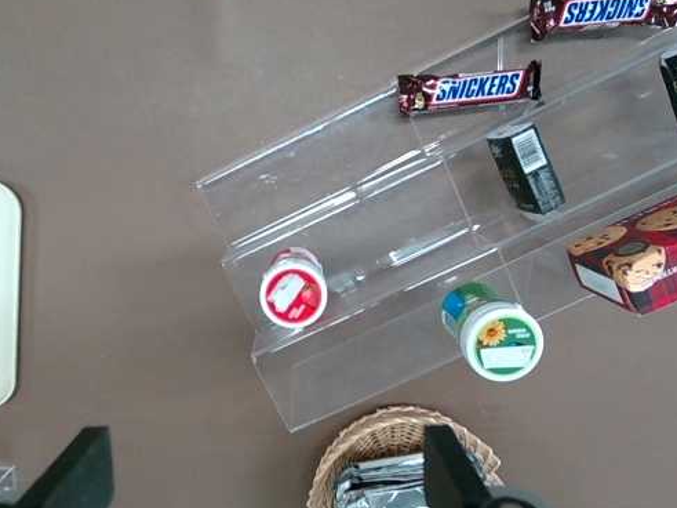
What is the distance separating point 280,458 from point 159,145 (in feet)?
1.205

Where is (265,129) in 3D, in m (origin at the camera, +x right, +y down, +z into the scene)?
(-0.074, -0.126, 0.547)

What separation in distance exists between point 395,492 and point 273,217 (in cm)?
29.3

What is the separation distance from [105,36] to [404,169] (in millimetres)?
324

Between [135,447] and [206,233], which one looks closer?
[206,233]

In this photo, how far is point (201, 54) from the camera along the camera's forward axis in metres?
0.532

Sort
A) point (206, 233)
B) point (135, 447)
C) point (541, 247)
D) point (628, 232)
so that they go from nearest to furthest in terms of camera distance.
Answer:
point (628, 232) → point (541, 247) → point (206, 233) → point (135, 447)

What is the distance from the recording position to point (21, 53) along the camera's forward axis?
527mm

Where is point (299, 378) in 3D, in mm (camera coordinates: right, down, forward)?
(-38, 122, 536)

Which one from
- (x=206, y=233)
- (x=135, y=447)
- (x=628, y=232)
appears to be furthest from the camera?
(x=135, y=447)

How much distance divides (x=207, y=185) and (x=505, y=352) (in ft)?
1.103

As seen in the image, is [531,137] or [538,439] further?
[538,439]

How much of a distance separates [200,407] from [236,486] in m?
0.101

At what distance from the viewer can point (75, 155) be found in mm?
547

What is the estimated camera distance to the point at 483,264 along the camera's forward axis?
479mm

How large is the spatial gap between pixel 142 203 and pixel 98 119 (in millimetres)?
94

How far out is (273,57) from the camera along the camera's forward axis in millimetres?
536

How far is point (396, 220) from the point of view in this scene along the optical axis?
0.572m

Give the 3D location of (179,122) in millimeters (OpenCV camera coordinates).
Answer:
(-160, -134, 543)

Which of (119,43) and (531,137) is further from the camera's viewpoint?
(119,43)

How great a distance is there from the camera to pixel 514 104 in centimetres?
52.9

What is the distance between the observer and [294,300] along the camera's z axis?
40.6 cm

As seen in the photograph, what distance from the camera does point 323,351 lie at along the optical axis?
1.877 feet
